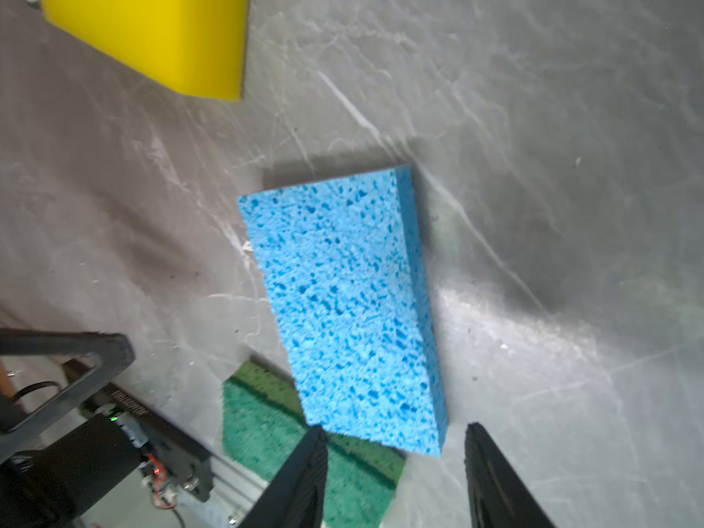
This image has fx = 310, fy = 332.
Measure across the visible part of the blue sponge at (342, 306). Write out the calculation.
Actual size ≈ 11.9 cm
Edge pixels: (324, 181), (362, 437)
Size in pixels = √((362 − 324)² + (437 − 181)²) = 259 px
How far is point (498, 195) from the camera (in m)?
0.108
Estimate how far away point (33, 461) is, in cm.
25.2
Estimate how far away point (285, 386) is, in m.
0.190
